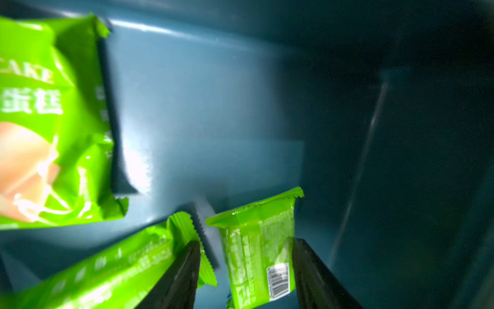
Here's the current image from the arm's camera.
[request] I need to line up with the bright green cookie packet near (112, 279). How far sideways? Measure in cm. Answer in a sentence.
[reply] My estimate is 5.9 cm to the left.
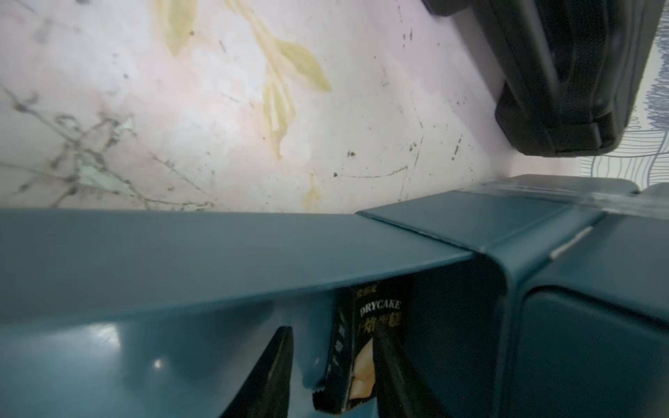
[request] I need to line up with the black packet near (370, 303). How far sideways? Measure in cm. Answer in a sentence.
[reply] My estimate is 1.9 cm to the right.
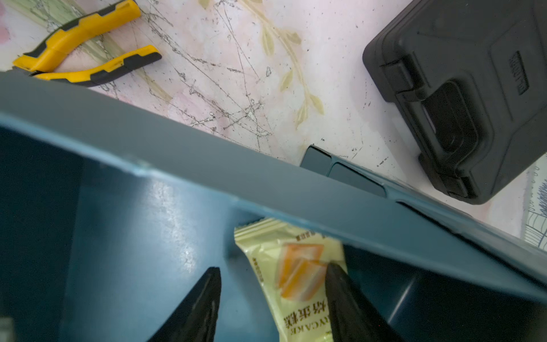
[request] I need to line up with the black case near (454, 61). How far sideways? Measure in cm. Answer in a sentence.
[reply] My estimate is 17.5 cm to the right.
